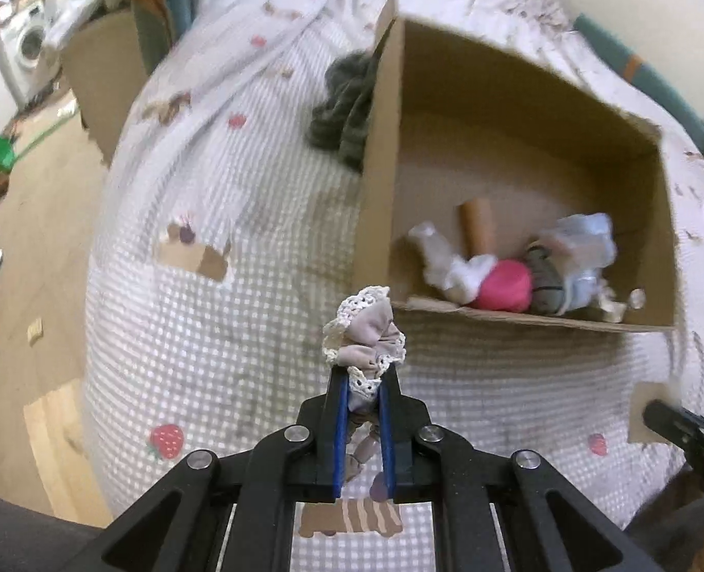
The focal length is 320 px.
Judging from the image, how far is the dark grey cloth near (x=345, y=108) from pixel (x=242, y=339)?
216mm

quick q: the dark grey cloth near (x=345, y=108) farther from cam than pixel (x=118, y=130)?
no

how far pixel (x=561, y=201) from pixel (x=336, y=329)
285mm

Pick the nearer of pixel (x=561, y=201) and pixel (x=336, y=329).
pixel (x=336, y=329)

